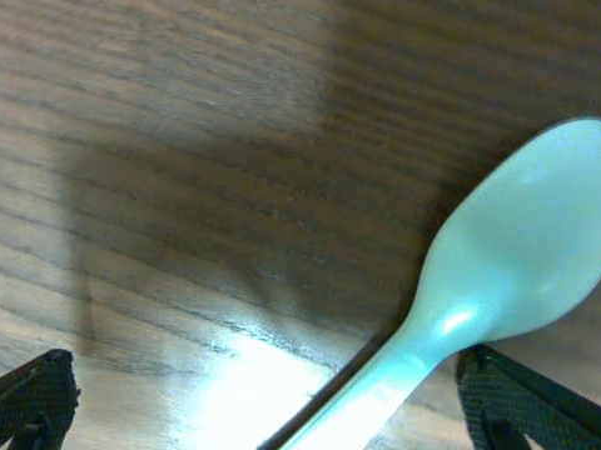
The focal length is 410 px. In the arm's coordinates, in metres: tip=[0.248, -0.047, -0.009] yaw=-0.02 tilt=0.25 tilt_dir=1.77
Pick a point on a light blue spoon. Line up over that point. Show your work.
Light blue spoon: at (527, 239)
Going straight down, the gripper lands at: (257, 356)
Error right in the image ≈ 0.056 m
Error up in the image ≈ 0.033 m
Image right, in the arm's axes = (cos(yaw), sin(yaw)) = (cos(-0.02), sin(-0.02)) = (1.000, -0.020)
Image up, in the arm's axes = (-sin(yaw), cos(yaw)) = (0.020, 1.000)
Move = error right × image right + error up × image up = 0.056 × (1.000, -0.020) + 0.033 × (0.020, 1.000) = (0.057, 0.032) m
Target = tip + move = (0.248, -0.047) + (0.057, 0.032) = (0.305, -0.015) m
Length of the move = √(0.057² + 0.032²) = 0.065 m
Lined up already (within 0.02 m)? 0.065 ≥ 0.02, so no
